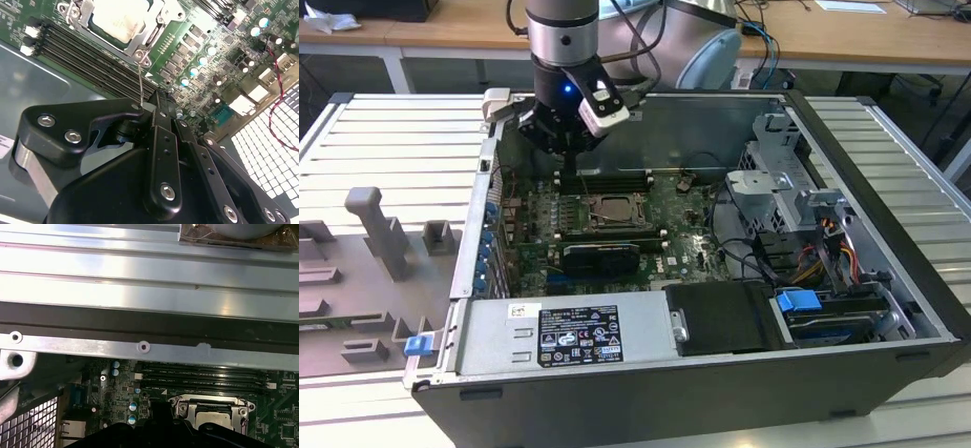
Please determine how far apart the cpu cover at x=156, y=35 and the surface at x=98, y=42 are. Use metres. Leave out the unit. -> 0.059
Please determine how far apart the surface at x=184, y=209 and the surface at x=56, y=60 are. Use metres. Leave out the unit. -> 0.193
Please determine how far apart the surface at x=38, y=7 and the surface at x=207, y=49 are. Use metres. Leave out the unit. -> 0.165
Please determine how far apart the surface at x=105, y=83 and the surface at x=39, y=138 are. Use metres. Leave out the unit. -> 0.152
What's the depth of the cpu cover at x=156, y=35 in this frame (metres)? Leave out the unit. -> 0.177
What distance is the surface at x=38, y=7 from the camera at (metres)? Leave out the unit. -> 0.171
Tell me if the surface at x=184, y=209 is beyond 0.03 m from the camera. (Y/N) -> Y
